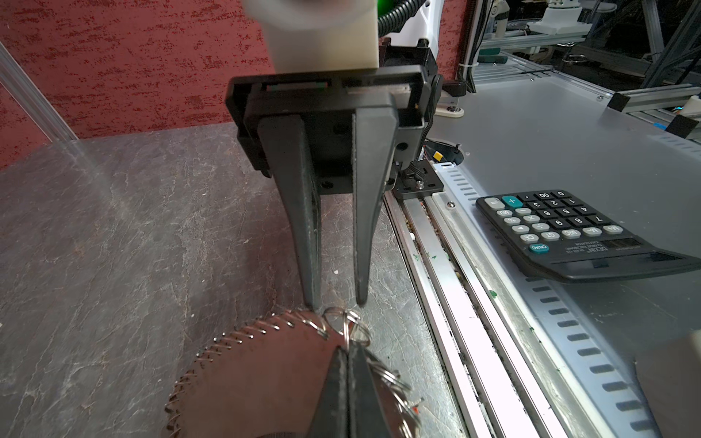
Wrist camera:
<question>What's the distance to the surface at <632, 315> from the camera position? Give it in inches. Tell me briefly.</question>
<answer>Depth: 9 inches.</answer>
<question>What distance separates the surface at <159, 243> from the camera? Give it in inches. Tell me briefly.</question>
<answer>Estimated at 13 inches.</answer>
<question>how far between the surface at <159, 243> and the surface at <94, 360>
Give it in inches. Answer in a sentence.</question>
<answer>I get 5 inches.</answer>
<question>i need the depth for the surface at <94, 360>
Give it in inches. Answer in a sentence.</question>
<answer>Its depth is about 9 inches.</answer>
